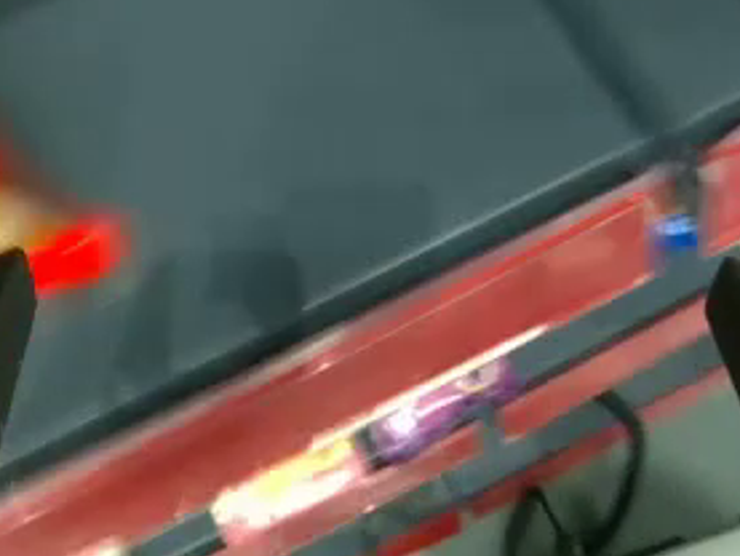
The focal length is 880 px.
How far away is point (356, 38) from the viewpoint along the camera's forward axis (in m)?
0.276

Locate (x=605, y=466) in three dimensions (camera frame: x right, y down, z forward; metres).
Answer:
(0.293, 0.237, 1.108)

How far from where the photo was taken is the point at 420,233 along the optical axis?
253 mm

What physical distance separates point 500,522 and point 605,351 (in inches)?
18.97

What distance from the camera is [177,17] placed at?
28.0 centimetres

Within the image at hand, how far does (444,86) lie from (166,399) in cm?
12.3

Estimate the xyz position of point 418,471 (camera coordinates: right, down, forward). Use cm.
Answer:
(3.6, 14.7, 65.8)

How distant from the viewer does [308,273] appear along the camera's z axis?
0.249m

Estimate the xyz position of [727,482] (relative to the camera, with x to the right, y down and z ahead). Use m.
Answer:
(0.447, 0.257, 1.117)

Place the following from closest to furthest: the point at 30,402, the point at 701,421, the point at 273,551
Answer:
the point at 30,402
the point at 273,551
the point at 701,421

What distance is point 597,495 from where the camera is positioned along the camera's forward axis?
3.656ft

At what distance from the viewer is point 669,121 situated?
0.263 meters

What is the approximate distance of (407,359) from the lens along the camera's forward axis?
25.7 centimetres

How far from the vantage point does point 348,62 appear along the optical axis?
0.895 ft

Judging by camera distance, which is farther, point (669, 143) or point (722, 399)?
point (722, 399)

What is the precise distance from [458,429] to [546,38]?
41.6 centimetres

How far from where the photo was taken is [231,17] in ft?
0.917

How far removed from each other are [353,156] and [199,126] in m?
0.048

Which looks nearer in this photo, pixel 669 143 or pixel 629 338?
pixel 669 143

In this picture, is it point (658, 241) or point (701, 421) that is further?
point (701, 421)

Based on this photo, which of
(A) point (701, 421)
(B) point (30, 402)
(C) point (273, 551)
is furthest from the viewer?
(A) point (701, 421)

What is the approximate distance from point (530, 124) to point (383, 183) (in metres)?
0.047

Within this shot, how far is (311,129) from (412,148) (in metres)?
0.031
